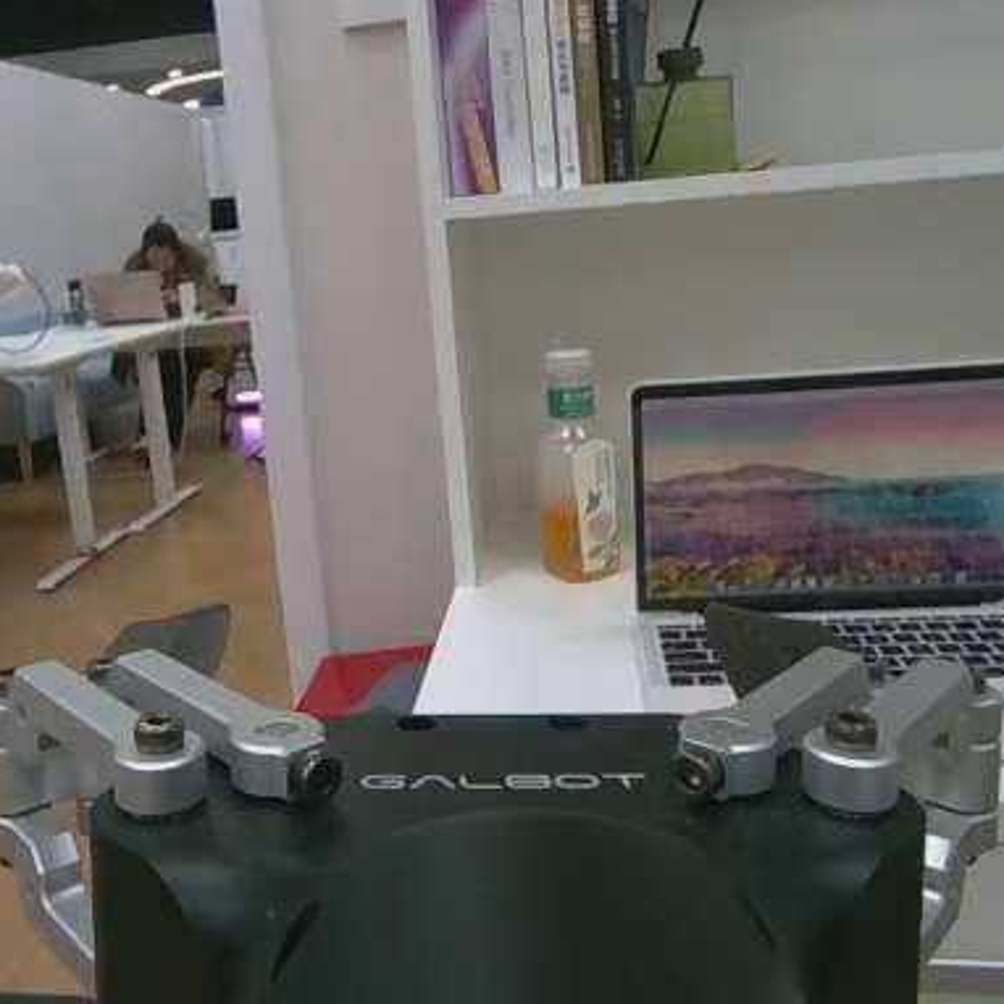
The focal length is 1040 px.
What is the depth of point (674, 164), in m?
0.944
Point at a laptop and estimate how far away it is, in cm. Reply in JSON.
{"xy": [858, 492], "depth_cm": 73.0}
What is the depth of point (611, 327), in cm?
110.3
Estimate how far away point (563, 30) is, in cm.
87.9
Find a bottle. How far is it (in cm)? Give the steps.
Location: (566, 471)
Edge pixels: (571, 347), (581, 581)
Size in the image = √((581 − 571)² + (581 − 347)²) = 234 px
Actual size ≈ 20.6 cm
Distance from the camera = focal length × actual size ÷ size in the image = 1040 × 20.6 ÷ 234 = 91.6 cm
